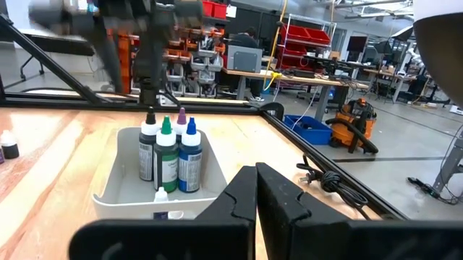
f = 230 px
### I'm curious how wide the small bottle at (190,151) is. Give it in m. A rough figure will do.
0.03 meters or so.

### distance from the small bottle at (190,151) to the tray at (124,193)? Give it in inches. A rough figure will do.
Estimated: 5 inches.

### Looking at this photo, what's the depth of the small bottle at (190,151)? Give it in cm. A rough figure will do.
Depth: 34 centimeters.

